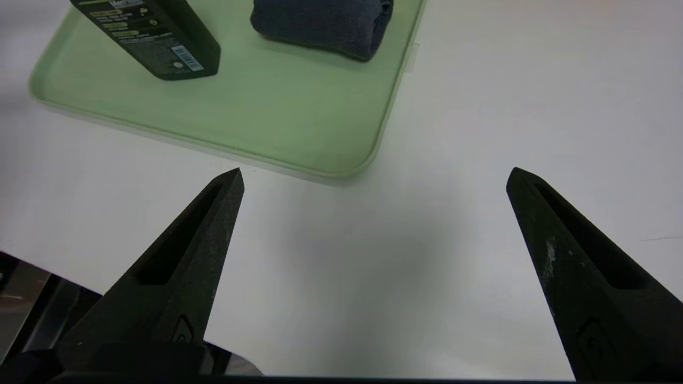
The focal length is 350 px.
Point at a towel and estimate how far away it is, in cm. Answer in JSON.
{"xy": [340, 25], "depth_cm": 26.7}
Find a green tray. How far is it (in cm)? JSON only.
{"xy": [290, 110], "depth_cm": 29.8}
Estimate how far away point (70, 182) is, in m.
0.323
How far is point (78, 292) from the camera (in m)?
0.403
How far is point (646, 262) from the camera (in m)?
0.218
